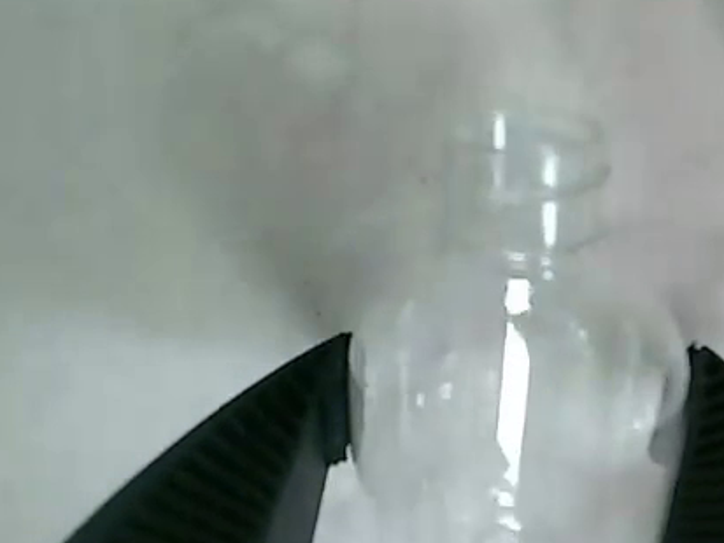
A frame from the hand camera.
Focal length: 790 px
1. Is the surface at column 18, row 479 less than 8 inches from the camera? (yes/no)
Yes.
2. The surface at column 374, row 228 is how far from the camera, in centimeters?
11.9 centimeters.
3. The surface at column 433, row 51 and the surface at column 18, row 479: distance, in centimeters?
10.5 centimeters.
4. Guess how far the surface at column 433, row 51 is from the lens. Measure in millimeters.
105 millimeters.
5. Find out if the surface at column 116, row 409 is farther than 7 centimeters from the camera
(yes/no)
Yes.
